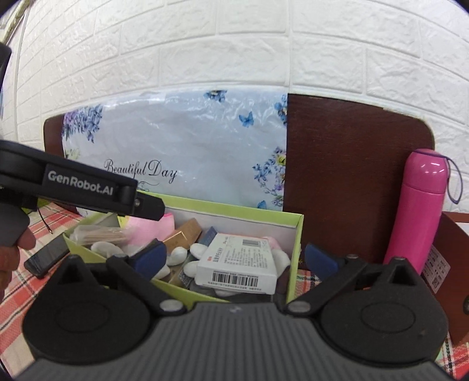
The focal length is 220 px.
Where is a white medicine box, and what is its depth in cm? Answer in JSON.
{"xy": [237, 259], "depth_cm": 18.9}
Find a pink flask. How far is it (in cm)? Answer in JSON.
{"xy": [419, 205], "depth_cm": 18.2}
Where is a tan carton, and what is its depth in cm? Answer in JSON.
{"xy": [185, 234], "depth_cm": 26.8}
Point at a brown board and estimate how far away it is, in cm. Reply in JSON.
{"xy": [352, 164], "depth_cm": 24.3}
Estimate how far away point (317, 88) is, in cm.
24.7
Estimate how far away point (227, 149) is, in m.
0.284
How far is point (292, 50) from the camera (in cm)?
23.8
